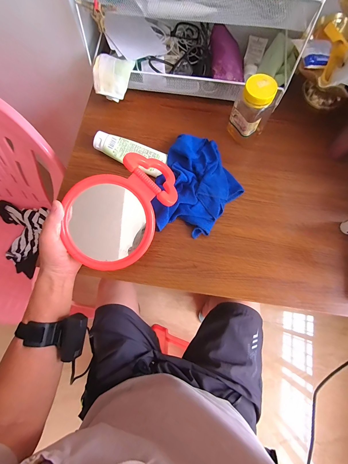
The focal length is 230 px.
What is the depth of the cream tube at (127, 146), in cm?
46.1
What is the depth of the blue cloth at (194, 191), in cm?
44.4
